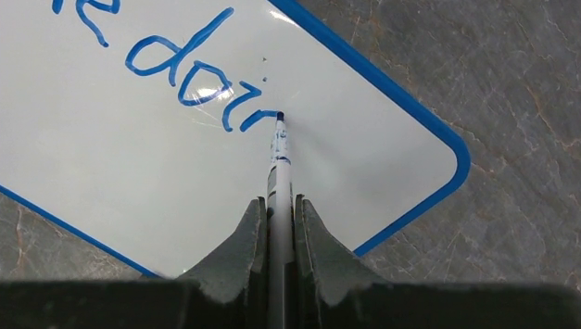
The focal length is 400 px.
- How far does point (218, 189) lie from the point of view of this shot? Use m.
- 0.222 m
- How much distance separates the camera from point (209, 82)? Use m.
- 0.183 m
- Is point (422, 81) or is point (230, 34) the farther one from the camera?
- point (422, 81)
